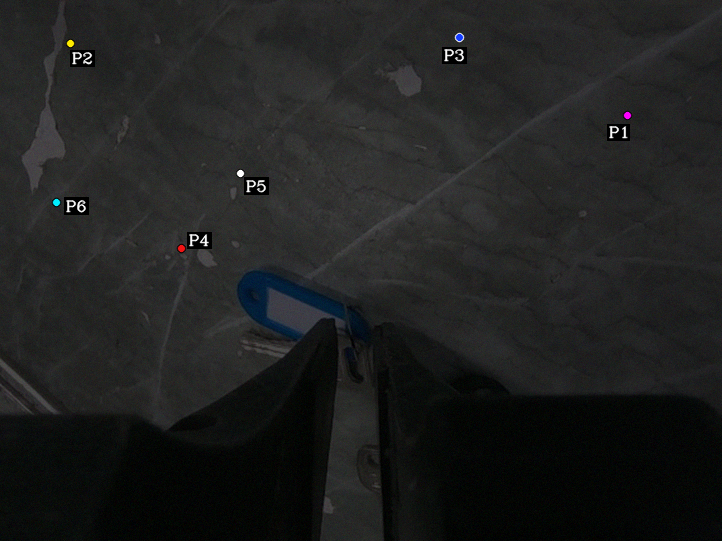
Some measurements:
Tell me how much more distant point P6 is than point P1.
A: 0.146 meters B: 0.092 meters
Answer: B
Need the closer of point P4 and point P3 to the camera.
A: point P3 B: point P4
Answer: A
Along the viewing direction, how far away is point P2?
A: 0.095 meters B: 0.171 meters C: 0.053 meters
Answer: B
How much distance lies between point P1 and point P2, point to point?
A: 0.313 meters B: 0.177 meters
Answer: B
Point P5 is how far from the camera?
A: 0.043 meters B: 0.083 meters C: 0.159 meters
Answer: C
